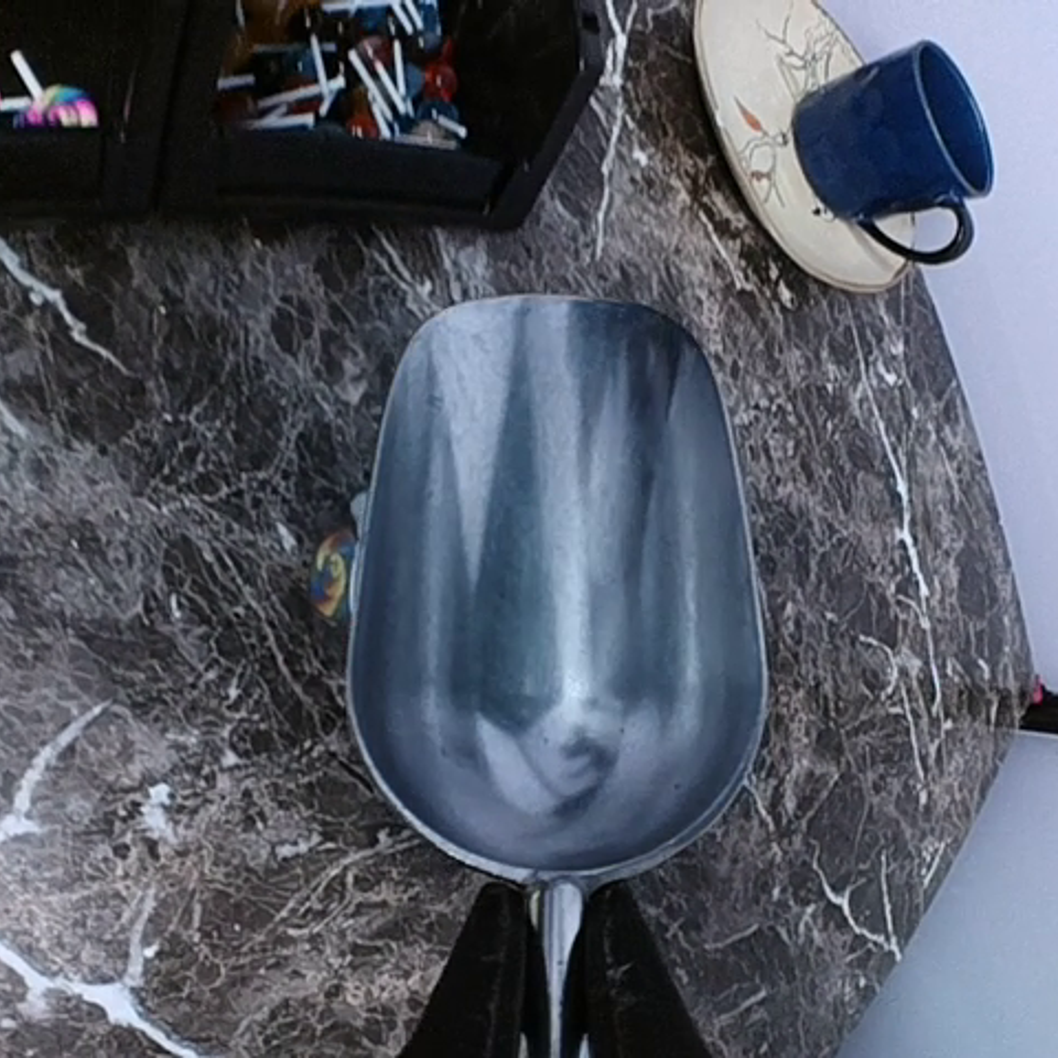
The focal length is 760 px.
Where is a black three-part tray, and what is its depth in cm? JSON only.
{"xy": [146, 56], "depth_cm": 13.5}
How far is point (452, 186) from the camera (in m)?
0.219
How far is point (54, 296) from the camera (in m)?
0.180
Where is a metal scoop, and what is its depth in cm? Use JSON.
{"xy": [558, 655], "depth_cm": 11.6}
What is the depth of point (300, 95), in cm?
20.4
